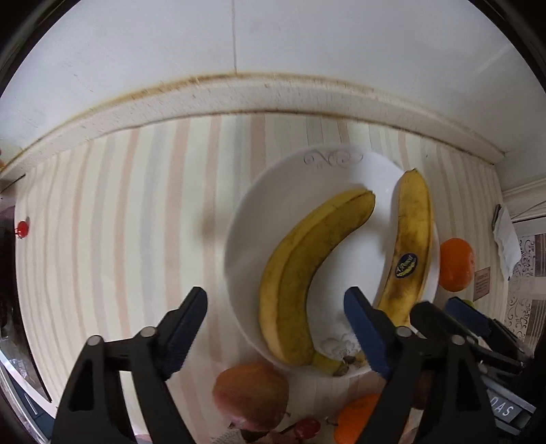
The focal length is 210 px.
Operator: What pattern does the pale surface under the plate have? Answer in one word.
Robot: Striped
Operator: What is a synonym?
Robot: A synonym is a word that means the same or nearly the same as another word.
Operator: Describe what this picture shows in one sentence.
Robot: A black gripper reaches over a white plate holding two yellow bananas with brown marks, with some reddish and orange round items nearby on a pale surface.
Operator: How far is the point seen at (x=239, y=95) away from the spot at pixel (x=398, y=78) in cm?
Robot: Around 16.7 cm, point to point.
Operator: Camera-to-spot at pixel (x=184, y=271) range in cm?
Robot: The depth is 17.4 cm.
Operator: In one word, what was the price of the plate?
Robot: Unknown
